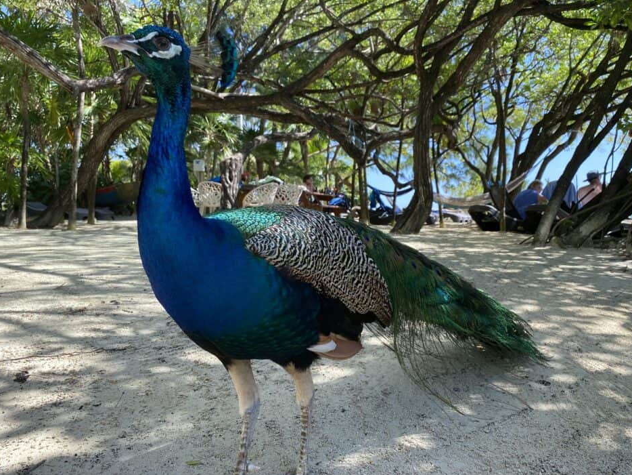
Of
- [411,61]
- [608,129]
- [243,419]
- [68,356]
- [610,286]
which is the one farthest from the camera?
[411,61]

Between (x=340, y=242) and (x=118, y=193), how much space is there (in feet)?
49.0

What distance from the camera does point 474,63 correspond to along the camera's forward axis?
8331 mm

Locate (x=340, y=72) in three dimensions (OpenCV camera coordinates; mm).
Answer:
(705, -4796, 14182)

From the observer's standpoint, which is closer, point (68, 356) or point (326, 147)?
point (68, 356)

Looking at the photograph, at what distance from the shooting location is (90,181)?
36.8ft

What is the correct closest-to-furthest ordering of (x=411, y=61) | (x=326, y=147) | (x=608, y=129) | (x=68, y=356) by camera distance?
(x=68, y=356) < (x=608, y=129) < (x=411, y=61) < (x=326, y=147)

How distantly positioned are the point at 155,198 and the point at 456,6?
12.2 metres

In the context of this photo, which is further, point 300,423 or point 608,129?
point 608,129

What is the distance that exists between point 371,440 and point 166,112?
168cm

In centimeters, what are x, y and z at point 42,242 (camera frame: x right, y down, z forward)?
(-420, 8, 752)

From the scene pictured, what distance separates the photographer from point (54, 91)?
10.8 m

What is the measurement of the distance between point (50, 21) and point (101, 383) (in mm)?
9473

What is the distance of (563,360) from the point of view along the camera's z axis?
3021 mm

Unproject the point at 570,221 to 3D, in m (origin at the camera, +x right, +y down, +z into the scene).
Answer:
(4.11, -0.25, 7.73)

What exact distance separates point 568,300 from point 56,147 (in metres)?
12.4

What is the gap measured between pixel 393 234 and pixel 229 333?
8.26 metres

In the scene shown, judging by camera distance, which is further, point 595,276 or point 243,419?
point 595,276

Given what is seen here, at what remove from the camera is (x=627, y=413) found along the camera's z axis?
2412 millimetres

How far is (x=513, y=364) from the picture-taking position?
2.83 metres

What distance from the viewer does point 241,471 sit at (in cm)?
191

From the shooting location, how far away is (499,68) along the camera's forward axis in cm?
1328

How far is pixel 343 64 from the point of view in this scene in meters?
12.3
